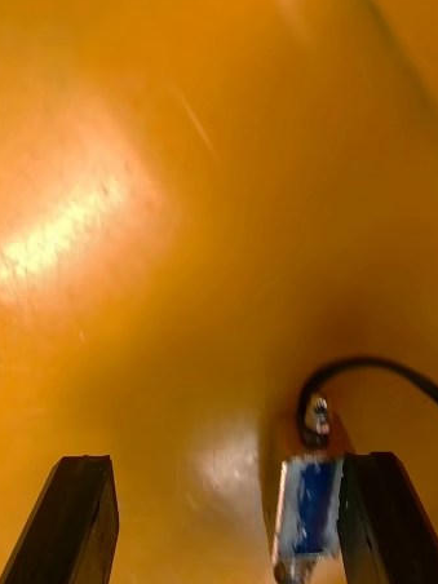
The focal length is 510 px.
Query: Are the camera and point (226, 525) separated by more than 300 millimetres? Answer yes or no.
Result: No
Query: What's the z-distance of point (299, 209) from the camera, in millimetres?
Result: Around 107 millimetres.
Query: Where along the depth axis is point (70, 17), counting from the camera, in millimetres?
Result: Point (70, 17) sits about 94 millimetres away.
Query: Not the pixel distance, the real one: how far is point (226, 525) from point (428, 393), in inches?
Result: ~2.3 inches
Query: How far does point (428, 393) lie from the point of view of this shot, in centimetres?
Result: It's roughly 12.1 centimetres from the lens.
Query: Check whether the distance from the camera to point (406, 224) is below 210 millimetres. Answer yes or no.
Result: Yes
